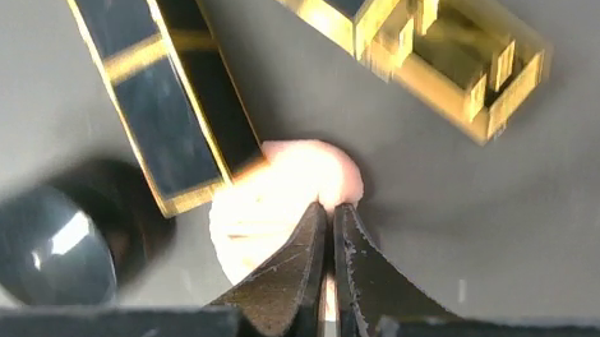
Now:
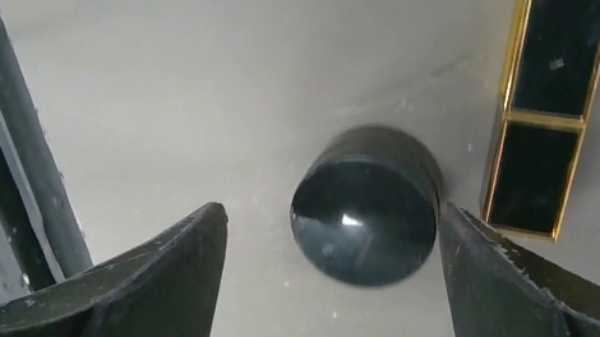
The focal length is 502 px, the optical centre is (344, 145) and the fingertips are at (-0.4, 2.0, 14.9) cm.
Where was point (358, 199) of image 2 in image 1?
[27, 235]
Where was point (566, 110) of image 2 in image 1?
[143, 35]
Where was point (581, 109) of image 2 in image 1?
[154, 25]
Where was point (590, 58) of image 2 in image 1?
out of view
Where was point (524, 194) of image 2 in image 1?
[169, 149]
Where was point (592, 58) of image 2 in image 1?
out of view
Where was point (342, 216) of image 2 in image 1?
[33, 258]
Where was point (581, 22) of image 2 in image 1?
out of view
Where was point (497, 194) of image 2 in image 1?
[148, 165]
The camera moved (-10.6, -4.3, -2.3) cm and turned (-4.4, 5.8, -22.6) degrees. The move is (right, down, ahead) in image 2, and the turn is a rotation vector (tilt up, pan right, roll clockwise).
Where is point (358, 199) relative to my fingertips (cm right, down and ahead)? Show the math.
Match in image 1: (27, 235)
Lens distortion: small
Without the rotation = (27, 235) rotated by (4.4, -5.8, 22.6) degrees = (-51, 54)
Parallax in x = -51 − 358 = -409 px
Pixels from centre = -51 − 344 = -395 px
Depth = (focal length × move right − pixels from centre × move ahead) ÷ parallax = (502 × (-10.6) − (-395) × (-2.3)) ÷ (-409) = (-5321.2 − 908.5) ÷ (-409) = -6229.7 ÷ (-409) = 15.2 cm
Right of the camera = (x − centre x) × depth ÷ focal length = (358 − 344) × 15.2 ÷ 502 = 0.4 cm
Down from the camera = (y − centre y) × depth ÷ focal length = (199 − 145) × 15.2 ÷ 502 = 1.6 cm
Offset = (right, down, depth) − fingertips = (0.4, 1.6, 15.2) − (-0.4, 2.0, 14.9) = (0.8, -0.4, 0.3) cm
Would the fingertips close on that exact spot? yes
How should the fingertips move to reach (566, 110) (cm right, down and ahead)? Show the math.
Match in image 1: (143, 35)
Lens distortion: small
Without the rotation = (143, 35) rotated by (4.4, -5.8, 22.6) degrees = (147, -96)
Parallax in x = 147 − 566 = -419 px
Pixels from centre = 147 − 344 = -197 px
Depth = (focal length × move right − pixels from centre × move ahead) ÷ parallax = (502 × (-10.6) − (-197) × (-2.3)) ÷ (-419) = (-5321.2 − 453.1) ÷ (-419) = -5774.3 ÷ (-419) = 13.8 cm
Right of the camera = (x − centre x) × depth ÷ focal length = (566 − 344) × 13.8 ÷ 502 = 6.1 cm
Down from the camera = (y − centre y) × depth ÷ focal length = (110 − 145) × 13.8 ÷ 502 = -1.0 cm
Offset = (right, down, depth) − fingertips = (6.1, -1.0, 13.8) − (-0.4, 2.0, 14.9) = (6.5, -3.0, -1.1) cm
Would the fingertips close on that exact spot? no
